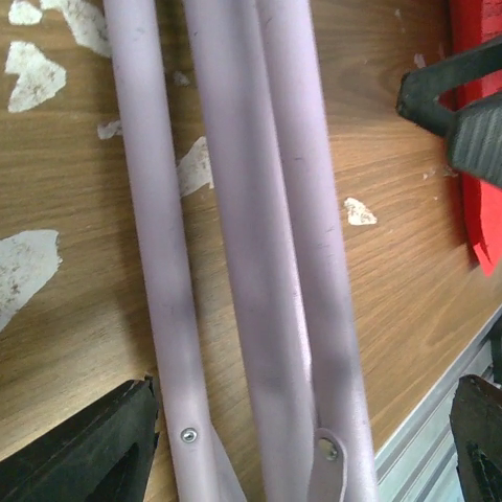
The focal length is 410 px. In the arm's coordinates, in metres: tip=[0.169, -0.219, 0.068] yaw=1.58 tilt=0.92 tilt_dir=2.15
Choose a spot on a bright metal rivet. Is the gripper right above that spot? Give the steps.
Bright metal rivet: at (327, 447)
Where the gripper would land: (263, 390)
Error right in the picture ≈ 0.010 m
Error up in the picture ≈ -0.014 m
Picture right, in the arm's axes = (cos(yaw), sin(yaw)) = (cos(1.58), sin(1.58)) = (-0.009, 1.000)
Picture up, in the arm's axes = (-sin(yaw), cos(yaw)) = (-1.000, -0.009)
Move = error right × picture right + error up × picture up = 0.010 × (-0.009, 1.000) + (-0.014) × (-1.000, -0.009) = (0.014, 0.010) m
Goal = tip + move = (0.169, -0.219) + (0.014, 0.010) = (0.183, -0.209) m
Distance to move = √(0.014² + 0.010²) = 0.017 m
Lined up (within 0.02 m)? 0.017 < 0.02, so yes
